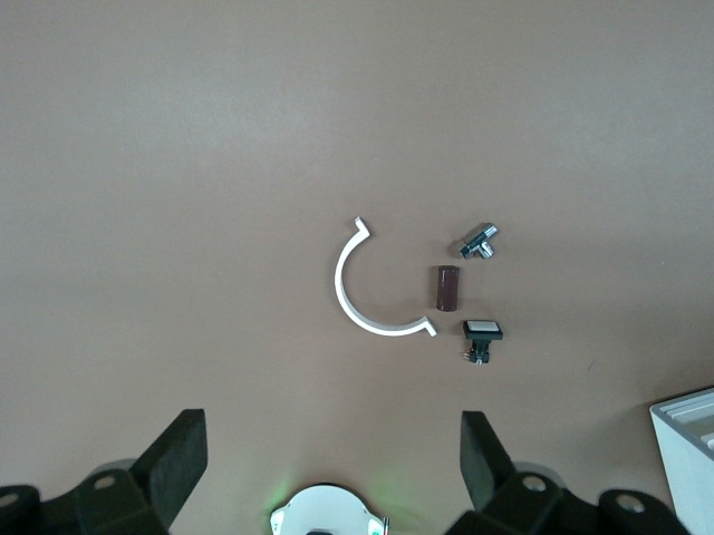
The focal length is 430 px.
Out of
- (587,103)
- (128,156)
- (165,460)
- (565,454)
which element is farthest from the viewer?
(565,454)

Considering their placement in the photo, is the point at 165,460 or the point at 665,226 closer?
the point at 165,460

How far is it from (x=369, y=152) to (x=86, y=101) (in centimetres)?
39.5

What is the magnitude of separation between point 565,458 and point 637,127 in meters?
0.505

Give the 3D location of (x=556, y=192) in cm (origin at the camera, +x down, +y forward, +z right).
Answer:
(-10.9, 58.8, 26.7)

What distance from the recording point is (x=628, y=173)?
1.895ft

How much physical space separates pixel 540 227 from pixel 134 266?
592mm

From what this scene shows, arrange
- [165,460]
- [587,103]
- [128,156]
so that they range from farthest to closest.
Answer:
[128,156] → [587,103] → [165,460]

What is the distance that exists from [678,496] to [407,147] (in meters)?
0.660

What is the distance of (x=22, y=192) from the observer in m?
0.621

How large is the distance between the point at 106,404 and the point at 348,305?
437mm

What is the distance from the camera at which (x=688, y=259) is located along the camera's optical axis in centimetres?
60.1

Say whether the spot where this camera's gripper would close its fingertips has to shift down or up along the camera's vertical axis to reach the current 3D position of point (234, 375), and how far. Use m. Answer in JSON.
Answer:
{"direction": "down", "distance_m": 0.099}

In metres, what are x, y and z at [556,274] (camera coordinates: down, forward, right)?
(0.003, 0.615, 0.279)

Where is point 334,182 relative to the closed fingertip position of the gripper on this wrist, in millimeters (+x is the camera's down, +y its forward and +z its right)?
(-187, 434, -26)

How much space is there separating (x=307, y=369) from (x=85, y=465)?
1.410ft

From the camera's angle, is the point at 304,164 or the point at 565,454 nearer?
the point at 304,164

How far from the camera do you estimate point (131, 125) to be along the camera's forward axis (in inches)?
23.33

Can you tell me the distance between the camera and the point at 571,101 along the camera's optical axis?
1.837 ft

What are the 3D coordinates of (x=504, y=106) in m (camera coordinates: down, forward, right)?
(-0.218, 0.565, 0.190)

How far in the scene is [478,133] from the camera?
0.575m

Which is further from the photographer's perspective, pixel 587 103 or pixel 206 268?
pixel 206 268

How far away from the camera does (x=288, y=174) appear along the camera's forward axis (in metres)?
0.599

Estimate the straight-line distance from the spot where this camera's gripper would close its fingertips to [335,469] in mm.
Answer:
606

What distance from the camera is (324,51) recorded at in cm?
56.0

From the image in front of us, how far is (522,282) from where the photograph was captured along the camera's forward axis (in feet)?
2.034

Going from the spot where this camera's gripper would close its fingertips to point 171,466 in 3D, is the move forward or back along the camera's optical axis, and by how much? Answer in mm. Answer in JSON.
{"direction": "back", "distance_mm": 41}
